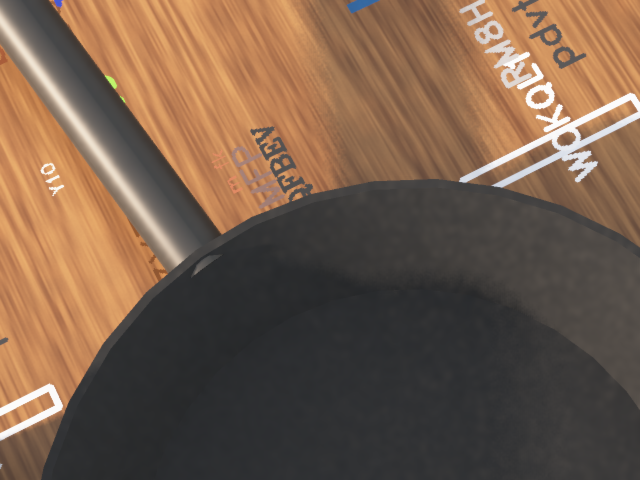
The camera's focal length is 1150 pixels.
Q: Need depth of point (193,367) from the camera. Answer in inches.
A: around 15.4 in
Q: Judging from the image, how far is point (479,122) from point (566,362)? Answer in inches.
A: around 3.8 in
Q: I want to know how far point (566,362) is from the camera. Answer in inches.
A: around 15.8 in
Q: Estimate how far point (629,320) lies from point (242,336) in the physical scene. Answer in inches.
A: around 5.2 in
Q: Need depth of point (227,280) from the camera. Answer in inches.
A: around 15.0 in
Q: How far is point (242,336) from where the picture was taken? Answer in inches.
A: around 15.7 in
Q: So how far away from us is point (193,145) in this picture? Answer in inches.
A: around 16.9 in
